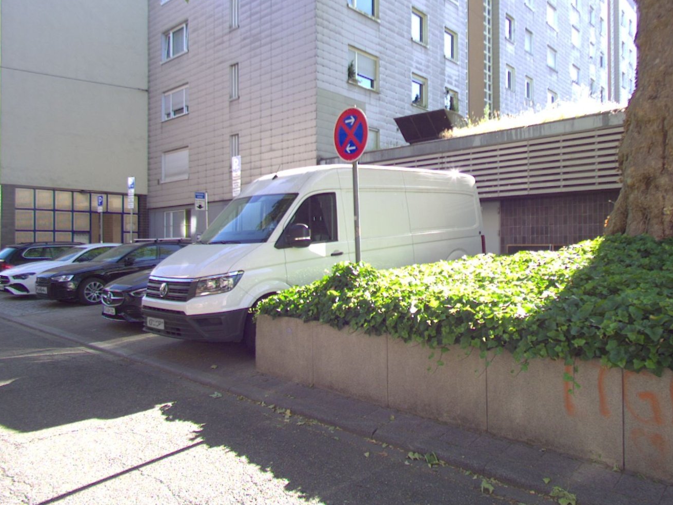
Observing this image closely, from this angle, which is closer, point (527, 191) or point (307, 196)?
point (307, 196)

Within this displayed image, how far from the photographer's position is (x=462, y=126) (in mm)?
15399

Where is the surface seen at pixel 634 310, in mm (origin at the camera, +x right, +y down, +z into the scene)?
(2011, 377, 3319)

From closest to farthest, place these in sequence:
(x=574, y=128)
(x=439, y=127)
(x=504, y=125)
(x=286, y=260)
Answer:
(x=286, y=260)
(x=574, y=128)
(x=504, y=125)
(x=439, y=127)

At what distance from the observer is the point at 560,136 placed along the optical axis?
11602 millimetres

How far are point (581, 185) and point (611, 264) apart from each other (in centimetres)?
672

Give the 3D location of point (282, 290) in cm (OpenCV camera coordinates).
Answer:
(-68, 47, 672)

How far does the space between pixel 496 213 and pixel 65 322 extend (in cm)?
1046

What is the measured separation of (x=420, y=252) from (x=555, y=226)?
5652mm

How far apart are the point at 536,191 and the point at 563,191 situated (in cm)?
62

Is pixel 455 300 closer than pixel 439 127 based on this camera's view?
Yes

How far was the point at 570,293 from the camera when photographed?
419cm

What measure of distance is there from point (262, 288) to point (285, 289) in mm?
369

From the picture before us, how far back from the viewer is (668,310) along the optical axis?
130 inches

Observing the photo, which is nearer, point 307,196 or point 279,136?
point 307,196

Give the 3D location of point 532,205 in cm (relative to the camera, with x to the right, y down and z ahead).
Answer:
(514, -119, 1301)

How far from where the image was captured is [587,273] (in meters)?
4.74

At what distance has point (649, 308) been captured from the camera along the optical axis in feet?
10.9

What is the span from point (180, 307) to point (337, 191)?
2.72 metres

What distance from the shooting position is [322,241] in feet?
23.5

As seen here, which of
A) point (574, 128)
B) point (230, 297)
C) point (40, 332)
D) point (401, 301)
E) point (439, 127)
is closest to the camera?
point (401, 301)

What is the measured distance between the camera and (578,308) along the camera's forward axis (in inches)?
150

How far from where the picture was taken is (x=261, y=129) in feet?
63.2
